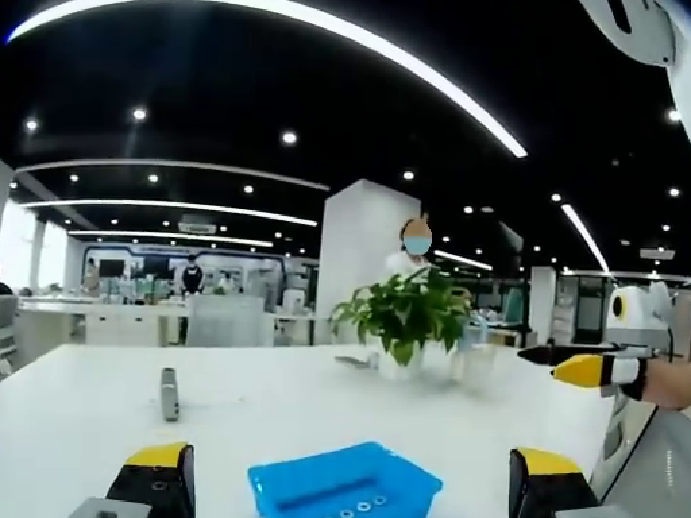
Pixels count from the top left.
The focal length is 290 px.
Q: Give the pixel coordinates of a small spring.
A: This photo doesn't show any small spring.
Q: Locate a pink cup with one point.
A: I can't tell, because I don't see any pink cup.
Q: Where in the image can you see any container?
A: 335,480
